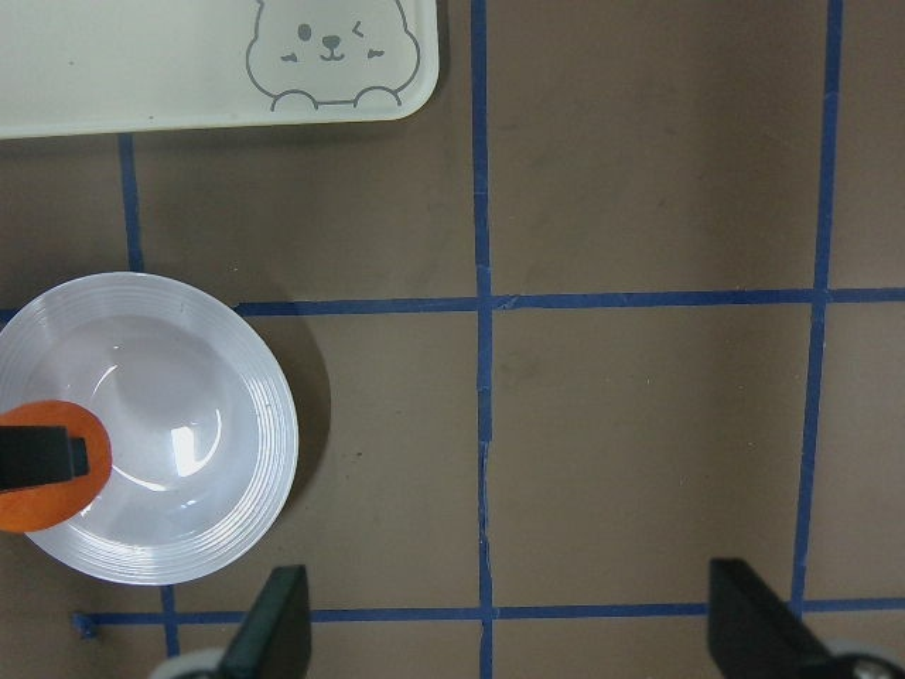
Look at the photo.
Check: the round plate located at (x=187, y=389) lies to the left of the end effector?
yep

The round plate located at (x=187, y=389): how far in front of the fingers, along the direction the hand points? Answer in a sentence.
The forward distance from the fingertips along the gripper's pointing direction to the round plate located at (x=187, y=389) is 0.313 meters.

